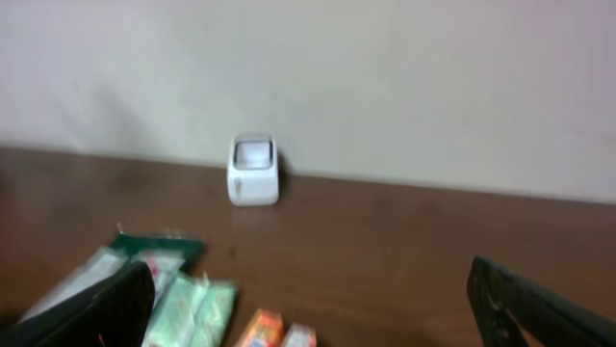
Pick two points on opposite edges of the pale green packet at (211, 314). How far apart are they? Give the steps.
Real size ≈ 3.4 cm
Edge pixels: (198, 310), (228, 320)
Size in pixels = √((228 − 198)² + (320 − 310)²) = 32 px
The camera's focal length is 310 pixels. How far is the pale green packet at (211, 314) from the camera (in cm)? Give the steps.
Depth = focal length × real size ÷ size in pixels = 310 × 3.4 ÷ 32 = 32.9 cm
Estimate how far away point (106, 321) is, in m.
0.075
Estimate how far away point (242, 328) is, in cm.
33.9
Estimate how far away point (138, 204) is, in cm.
56.4
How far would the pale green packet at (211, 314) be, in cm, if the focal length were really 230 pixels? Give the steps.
Depth = focal length × real size ÷ size in pixels = 230 × 3.4 ÷ 32 = 24.4 cm
